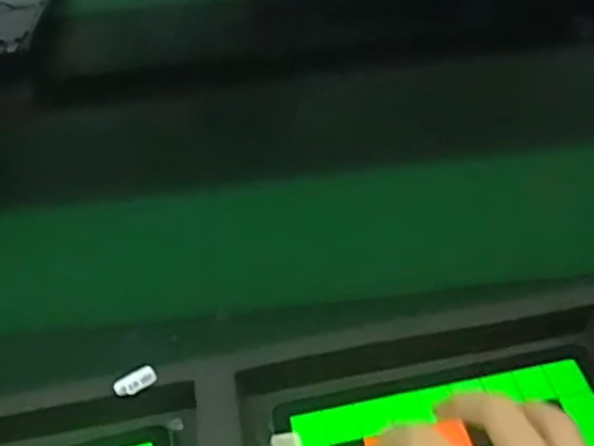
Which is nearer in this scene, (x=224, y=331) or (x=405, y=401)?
(x=405, y=401)

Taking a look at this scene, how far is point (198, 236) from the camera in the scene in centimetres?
57.4

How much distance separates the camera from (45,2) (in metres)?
0.81

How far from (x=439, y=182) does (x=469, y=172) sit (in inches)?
1.04

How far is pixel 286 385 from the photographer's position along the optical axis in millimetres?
362

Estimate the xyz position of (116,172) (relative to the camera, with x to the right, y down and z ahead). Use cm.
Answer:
(-19.9, -5.5, 75.4)

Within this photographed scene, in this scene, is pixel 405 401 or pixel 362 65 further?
pixel 362 65

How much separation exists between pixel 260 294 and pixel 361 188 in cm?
12.5

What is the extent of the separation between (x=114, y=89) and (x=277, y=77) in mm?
183

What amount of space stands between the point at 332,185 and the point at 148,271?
6.72 inches

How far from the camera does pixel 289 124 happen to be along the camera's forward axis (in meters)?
0.80

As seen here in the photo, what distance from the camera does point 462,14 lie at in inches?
29.30

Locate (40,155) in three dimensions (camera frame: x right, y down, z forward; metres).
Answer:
(-0.272, -0.071, 0.727)

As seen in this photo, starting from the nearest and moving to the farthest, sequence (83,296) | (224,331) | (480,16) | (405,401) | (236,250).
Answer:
(405,401) < (224,331) < (83,296) < (236,250) < (480,16)

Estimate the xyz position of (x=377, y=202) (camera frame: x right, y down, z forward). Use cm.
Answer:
(6.9, -1.8, 59.5)

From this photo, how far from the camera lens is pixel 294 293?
0.59m

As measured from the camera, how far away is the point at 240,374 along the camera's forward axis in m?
0.35

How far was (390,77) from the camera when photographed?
0.78 metres

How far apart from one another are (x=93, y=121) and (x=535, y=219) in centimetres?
46.1

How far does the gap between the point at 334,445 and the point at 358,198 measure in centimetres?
29.0

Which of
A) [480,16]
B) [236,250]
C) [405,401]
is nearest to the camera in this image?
[405,401]

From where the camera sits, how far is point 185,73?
765 mm
